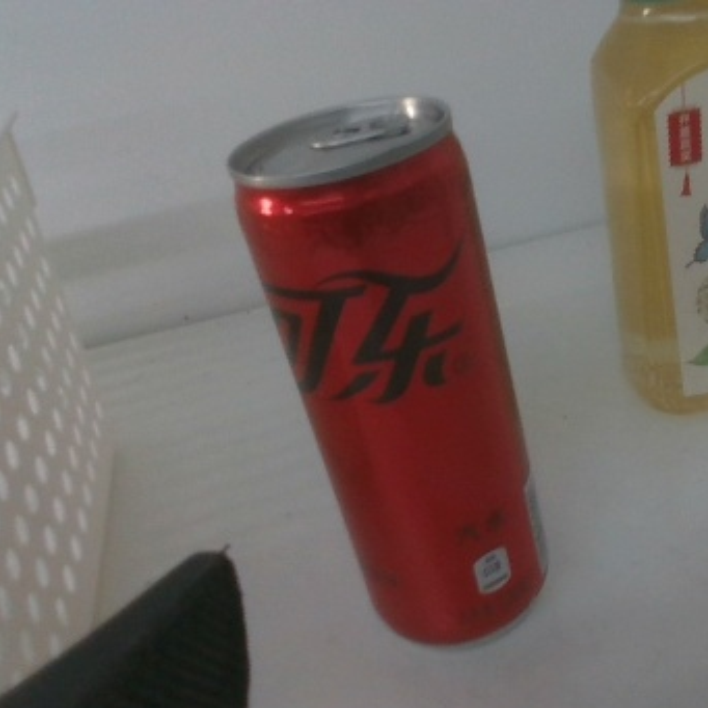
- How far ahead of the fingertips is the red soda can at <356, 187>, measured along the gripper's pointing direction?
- About 9.6 cm
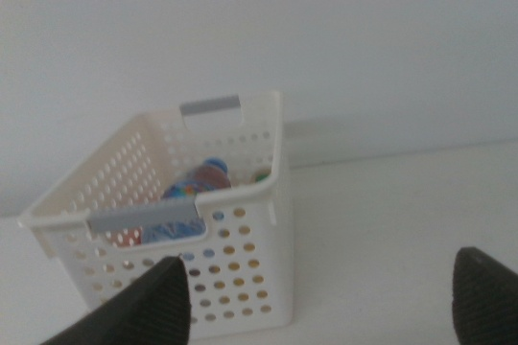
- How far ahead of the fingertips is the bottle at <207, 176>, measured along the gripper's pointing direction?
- About 32.1 cm
